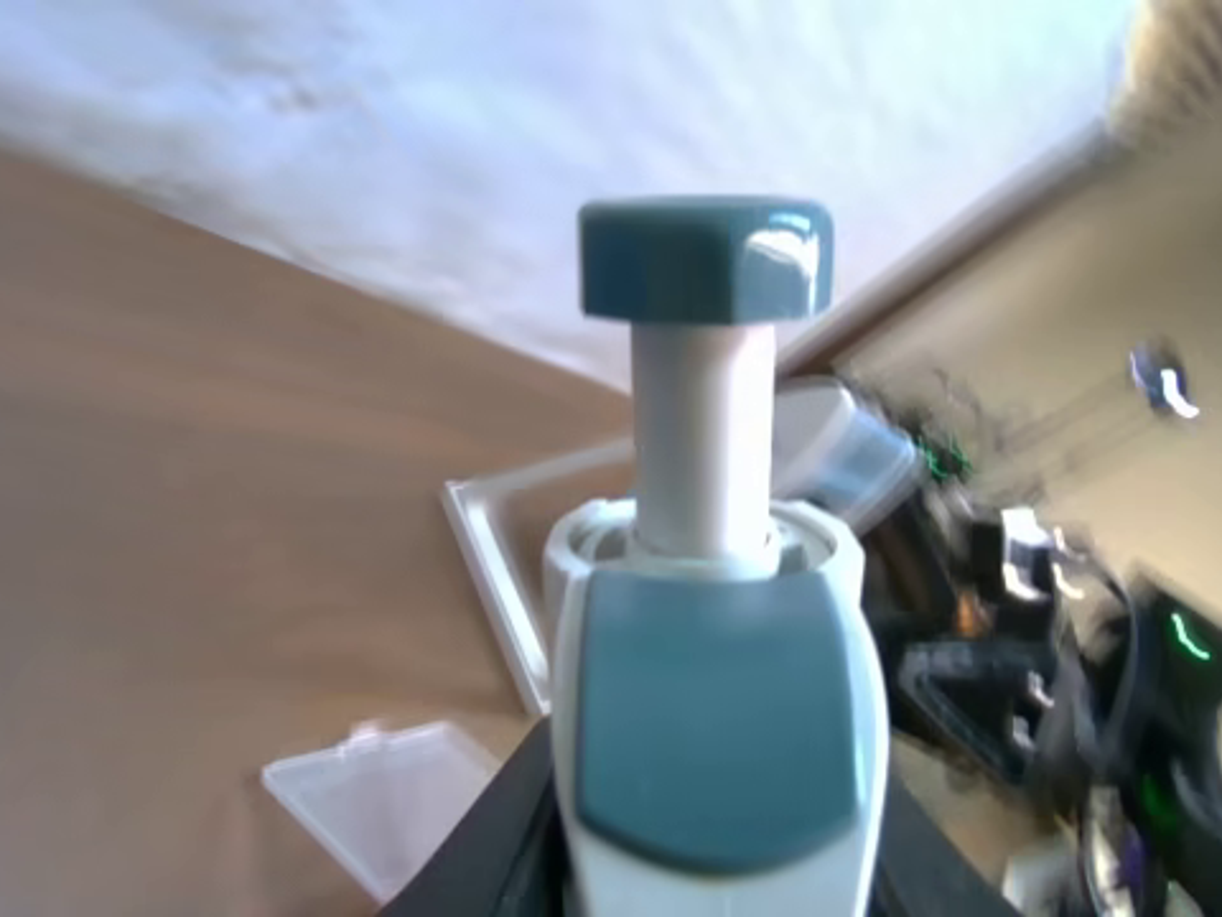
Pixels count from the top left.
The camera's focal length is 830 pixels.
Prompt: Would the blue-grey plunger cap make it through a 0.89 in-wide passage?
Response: yep

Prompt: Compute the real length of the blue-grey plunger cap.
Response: 0.8 in

